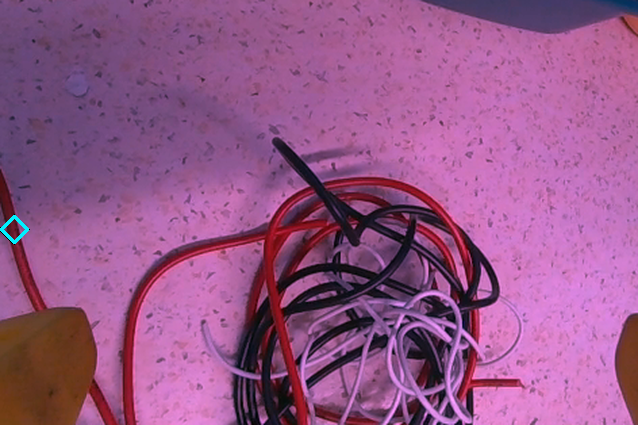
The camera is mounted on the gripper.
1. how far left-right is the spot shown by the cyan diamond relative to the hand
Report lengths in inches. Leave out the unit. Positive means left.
4.2
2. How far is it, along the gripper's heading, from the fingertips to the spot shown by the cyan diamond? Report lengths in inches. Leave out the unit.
2.6
